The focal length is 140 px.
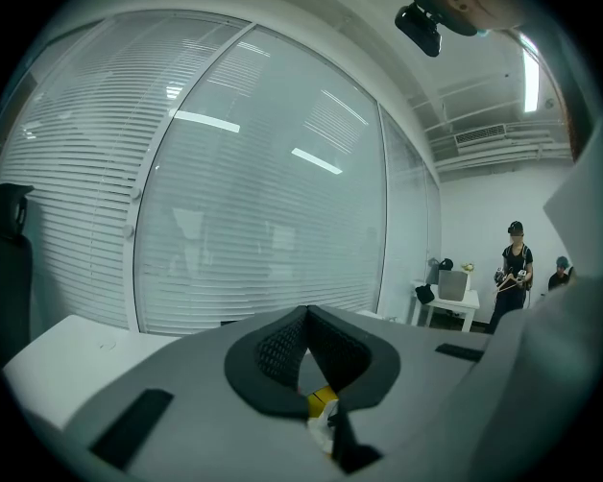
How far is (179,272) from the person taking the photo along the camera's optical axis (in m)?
0.318

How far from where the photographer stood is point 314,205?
535 mm

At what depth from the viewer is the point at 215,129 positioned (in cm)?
34.2

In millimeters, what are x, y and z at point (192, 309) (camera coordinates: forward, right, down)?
(333, -308, 196)

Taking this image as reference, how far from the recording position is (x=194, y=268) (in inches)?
13.41

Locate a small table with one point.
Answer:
[470,301]

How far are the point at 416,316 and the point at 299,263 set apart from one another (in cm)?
149.2

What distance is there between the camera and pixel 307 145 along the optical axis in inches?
20.24

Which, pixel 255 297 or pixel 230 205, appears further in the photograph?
pixel 255 297

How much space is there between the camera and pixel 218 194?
0.368m

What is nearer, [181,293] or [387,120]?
[181,293]

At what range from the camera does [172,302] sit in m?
0.304

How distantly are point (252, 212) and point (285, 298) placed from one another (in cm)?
30.7

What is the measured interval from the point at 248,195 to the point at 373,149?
2.673 ft

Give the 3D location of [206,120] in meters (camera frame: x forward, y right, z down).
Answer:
(0.324, -0.296, -0.376)

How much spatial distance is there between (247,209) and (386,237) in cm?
78.3

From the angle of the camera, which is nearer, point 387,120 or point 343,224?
point 343,224

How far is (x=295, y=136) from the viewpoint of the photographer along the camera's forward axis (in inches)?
19.07
